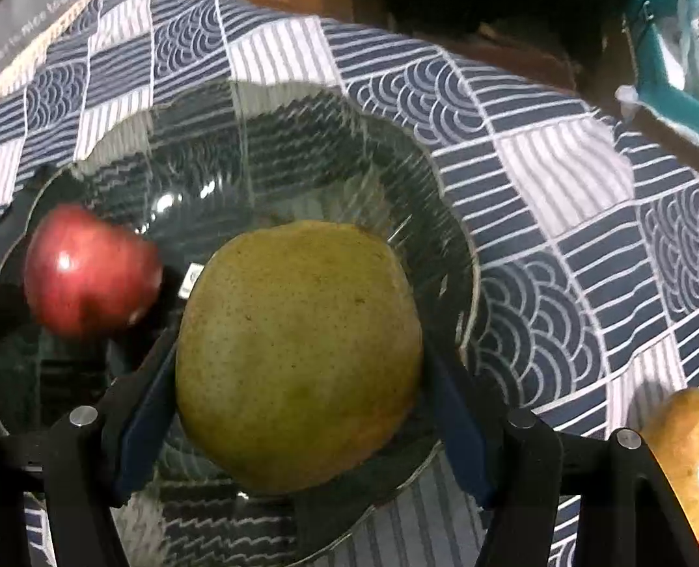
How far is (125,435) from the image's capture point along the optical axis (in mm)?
68

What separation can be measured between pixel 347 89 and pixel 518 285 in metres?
0.159

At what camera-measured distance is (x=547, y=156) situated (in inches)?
7.80

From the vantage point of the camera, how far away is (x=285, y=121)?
23.5 cm

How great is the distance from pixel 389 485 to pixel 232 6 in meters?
0.338

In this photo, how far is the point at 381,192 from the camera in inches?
8.38

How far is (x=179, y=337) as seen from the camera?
3.79 inches

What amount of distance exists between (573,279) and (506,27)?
645 mm

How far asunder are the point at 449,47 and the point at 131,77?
52.7 centimetres

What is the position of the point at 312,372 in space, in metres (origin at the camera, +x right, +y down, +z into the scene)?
(-0.008, 0.019, 0.084)

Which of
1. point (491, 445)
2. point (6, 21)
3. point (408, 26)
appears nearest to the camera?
point (491, 445)

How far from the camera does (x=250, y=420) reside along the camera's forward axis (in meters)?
0.082

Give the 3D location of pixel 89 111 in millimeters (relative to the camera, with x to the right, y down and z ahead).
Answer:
(-222, -144, 269)

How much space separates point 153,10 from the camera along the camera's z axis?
282 mm

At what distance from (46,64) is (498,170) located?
435 millimetres

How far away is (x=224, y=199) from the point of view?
0.750 ft

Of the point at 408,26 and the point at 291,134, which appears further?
the point at 408,26

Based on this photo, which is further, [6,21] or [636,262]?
[6,21]

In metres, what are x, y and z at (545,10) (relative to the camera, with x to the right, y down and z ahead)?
(0.316, -0.396, 0.453)

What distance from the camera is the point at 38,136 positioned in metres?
0.265

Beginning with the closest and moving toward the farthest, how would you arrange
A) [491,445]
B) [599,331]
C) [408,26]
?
[491,445] < [599,331] < [408,26]

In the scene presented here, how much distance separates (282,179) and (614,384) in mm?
208

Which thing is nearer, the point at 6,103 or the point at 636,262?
the point at 636,262
